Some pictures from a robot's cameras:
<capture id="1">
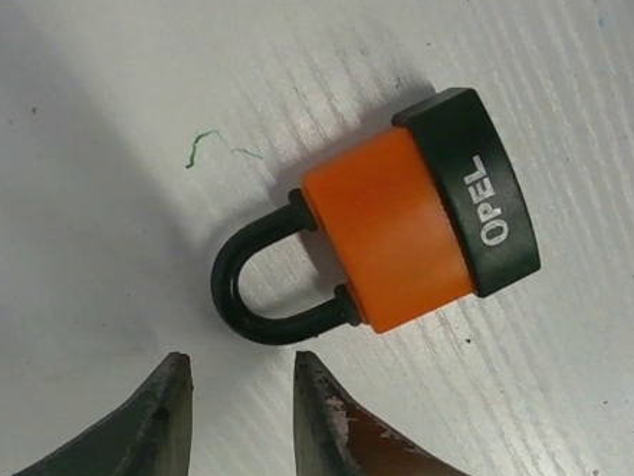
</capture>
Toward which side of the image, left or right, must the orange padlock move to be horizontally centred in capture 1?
left
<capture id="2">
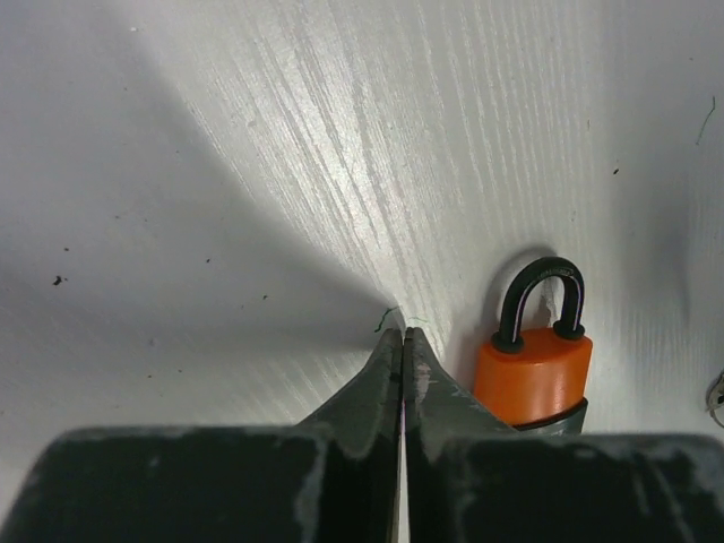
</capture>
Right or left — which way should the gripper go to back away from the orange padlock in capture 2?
left
